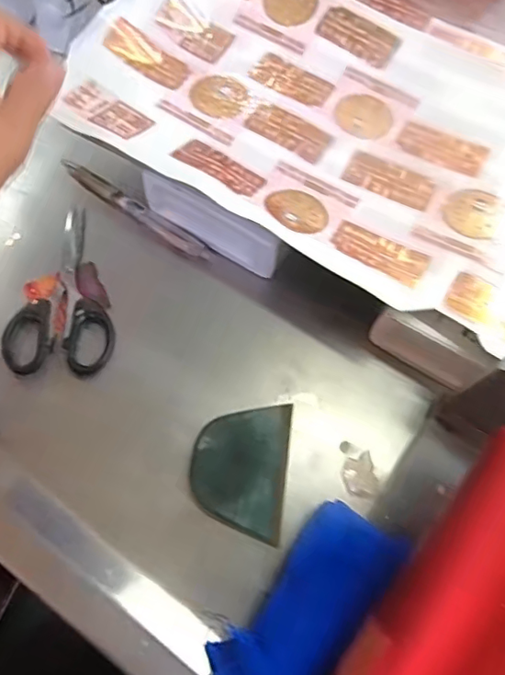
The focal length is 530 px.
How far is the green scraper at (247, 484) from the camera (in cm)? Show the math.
Edge pixels: (272, 405), (272, 546)
Physical size across the line of sight ≈ 8.7 cm
Size in the image = 546 - 405 = 141 px
Distance = focal length · physical size / size in the image = 530 · 8.7 / 141 = 32.7 cm
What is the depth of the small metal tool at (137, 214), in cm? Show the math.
Edge pixels: (62, 163), (209, 259)
Physical size across the line of sight ≈ 13.1 cm
Size in the image = √((209 - 62)² + (259 - 163)²) = 176 px
Distance = focal length · physical size / size in the image = 530 · 13.1 / 176 = 39.4 cm
